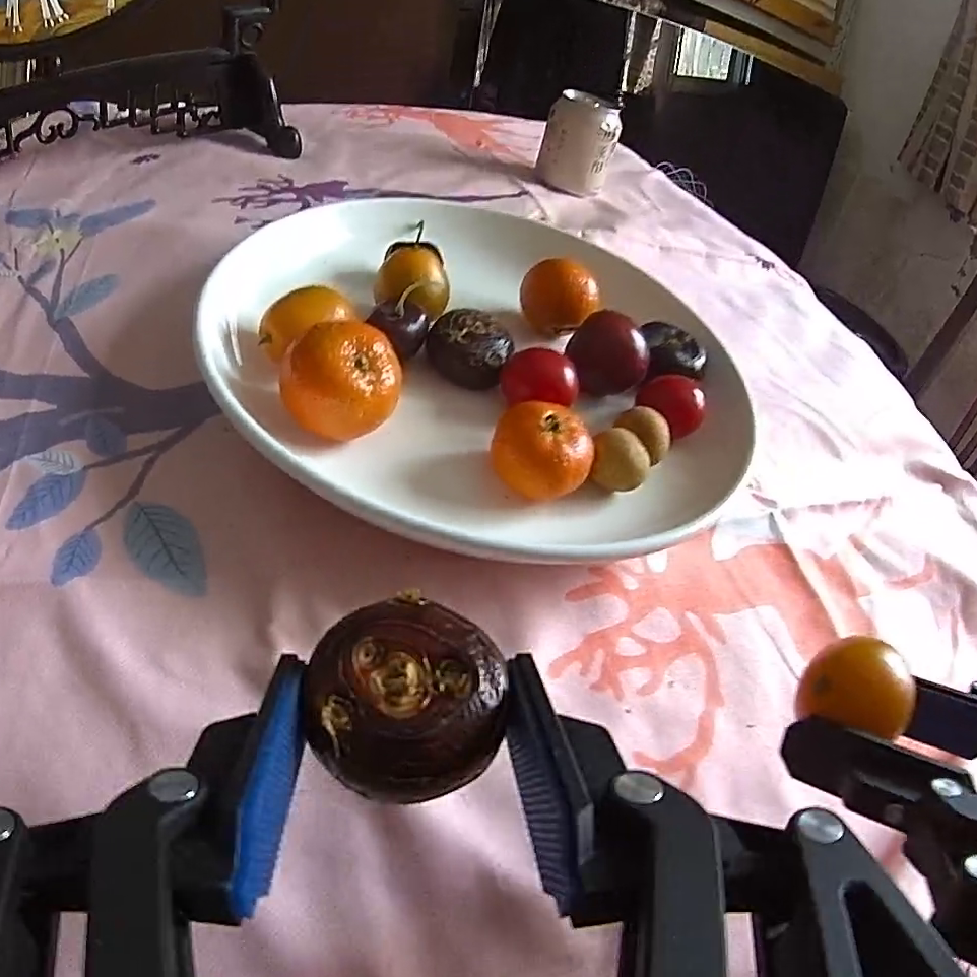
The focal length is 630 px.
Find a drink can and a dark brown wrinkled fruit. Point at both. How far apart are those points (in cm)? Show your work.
Drink can: pixel (586, 125), depth ≈ 44.1 cm
Dark brown wrinkled fruit: pixel (405, 679), depth ≈ 10.9 cm
Difference in the image plane ≈ 38.9 cm
Depth difference = 44.1 − 10.9 = 33.2 cm
Total distance = √(difference in the image plane² + depth difference²) = √(38.9² + 33.2²) = 51.1 cm
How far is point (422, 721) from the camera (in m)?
0.104
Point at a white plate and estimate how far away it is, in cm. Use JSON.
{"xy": [416, 477], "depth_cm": 23.1}
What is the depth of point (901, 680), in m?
0.121
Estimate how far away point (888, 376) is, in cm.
36.2
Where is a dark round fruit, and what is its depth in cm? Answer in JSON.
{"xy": [467, 344], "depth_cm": 25.8}
